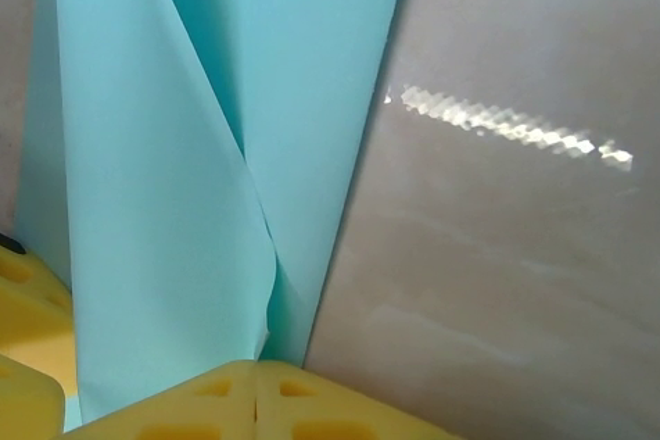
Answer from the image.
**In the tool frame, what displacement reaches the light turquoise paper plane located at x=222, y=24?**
0.6 cm left; 5.7 cm up; 2.3 cm forward

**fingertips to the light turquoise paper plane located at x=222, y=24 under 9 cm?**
Yep

